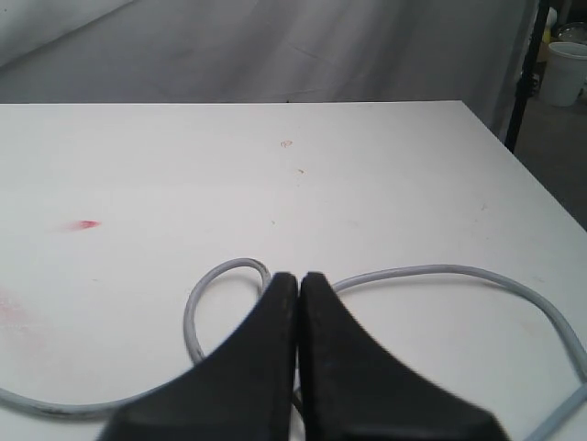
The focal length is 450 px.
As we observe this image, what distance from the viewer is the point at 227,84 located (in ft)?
3.106

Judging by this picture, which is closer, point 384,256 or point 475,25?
point 384,256

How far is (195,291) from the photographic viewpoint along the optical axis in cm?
35.2

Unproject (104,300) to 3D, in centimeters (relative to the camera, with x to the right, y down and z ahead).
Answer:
(-14.3, 7.6, 34.7)

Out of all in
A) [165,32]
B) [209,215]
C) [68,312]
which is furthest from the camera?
[165,32]

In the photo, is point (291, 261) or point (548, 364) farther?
point (291, 261)

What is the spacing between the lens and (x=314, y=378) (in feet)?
0.238

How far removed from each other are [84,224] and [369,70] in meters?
0.698

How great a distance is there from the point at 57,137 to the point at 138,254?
26.4cm

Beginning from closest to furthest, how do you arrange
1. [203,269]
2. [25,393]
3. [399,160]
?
[25,393] < [203,269] < [399,160]

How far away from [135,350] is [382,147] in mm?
379

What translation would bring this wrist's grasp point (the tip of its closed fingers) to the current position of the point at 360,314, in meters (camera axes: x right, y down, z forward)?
(0.050, 0.052, 0.224)

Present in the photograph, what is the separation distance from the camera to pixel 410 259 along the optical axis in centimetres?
39.7

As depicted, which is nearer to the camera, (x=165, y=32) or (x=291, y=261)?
(x=291, y=261)

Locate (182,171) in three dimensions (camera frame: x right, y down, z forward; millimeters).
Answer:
(-124, -33, 507)

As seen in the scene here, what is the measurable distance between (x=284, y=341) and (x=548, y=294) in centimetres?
35.6

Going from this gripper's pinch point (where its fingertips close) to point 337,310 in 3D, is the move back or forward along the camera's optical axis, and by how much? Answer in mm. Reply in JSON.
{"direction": "back", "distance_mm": 26}

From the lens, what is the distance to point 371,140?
1.918 ft

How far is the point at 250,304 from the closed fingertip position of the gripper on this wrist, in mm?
235

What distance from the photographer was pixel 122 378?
294mm

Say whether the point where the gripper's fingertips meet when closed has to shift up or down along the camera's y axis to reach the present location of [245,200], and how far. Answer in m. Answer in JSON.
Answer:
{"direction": "up", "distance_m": 0.034}

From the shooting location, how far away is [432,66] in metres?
0.943

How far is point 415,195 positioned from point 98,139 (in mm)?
387

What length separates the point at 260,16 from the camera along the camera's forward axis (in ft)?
2.901

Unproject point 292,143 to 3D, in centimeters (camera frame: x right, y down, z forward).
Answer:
(0.0, -7.2, 57.1)

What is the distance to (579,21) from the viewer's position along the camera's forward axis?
273.9cm

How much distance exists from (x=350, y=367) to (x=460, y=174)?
0.487 m
